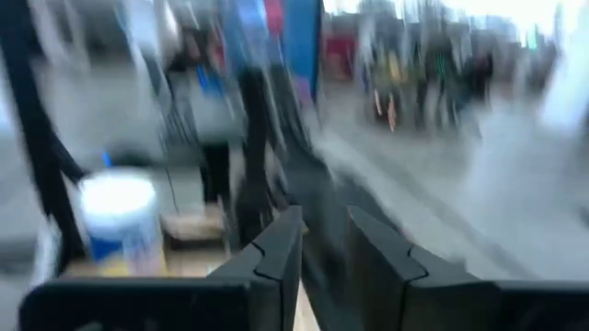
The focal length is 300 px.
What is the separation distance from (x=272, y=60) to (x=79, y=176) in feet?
1.322

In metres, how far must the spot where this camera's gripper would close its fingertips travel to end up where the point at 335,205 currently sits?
0.158

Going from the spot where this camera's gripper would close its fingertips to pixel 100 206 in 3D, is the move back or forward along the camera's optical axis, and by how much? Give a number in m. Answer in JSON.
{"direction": "forward", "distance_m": 0.330}

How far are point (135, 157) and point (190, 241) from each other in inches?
16.49

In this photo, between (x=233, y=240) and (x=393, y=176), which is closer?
(x=233, y=240)

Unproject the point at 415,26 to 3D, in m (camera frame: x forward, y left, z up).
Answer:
(4.394, -1.791, 2.077)

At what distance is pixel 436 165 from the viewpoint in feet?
11.541

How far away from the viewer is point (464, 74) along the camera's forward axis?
456.7cm

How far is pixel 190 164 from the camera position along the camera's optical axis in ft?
3.193

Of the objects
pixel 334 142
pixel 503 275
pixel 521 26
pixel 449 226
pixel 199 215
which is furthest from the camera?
pixel 521 26

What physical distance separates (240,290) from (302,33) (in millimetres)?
911

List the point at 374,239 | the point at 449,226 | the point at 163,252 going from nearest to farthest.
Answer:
the point at 374,239
the point at 163,252
the point at 449,226

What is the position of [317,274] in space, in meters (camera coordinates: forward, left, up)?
(0.301, -0.024, -0.109)

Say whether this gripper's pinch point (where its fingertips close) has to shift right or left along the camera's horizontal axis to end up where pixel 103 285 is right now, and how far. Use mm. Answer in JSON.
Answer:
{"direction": "left", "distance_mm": 34}

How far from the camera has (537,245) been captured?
2.207 metres

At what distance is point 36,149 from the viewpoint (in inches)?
19.25

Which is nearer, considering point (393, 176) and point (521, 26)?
point (393, 176)

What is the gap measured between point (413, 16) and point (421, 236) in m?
3.551

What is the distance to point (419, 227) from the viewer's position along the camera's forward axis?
232.9 centimetres

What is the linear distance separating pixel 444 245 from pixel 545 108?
13.538 ft

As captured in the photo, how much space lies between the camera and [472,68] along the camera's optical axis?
14.949ft

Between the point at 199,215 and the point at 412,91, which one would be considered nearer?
the point at 199,215

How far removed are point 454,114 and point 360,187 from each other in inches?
199.06

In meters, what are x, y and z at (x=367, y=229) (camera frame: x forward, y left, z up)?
(0.083, -0.020, -0.018)

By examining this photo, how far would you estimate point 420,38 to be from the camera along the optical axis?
442.3cm

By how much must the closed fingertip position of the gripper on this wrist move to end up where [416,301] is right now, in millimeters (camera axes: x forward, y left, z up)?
(-55, -12, -6)

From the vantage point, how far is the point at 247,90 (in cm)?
49.5
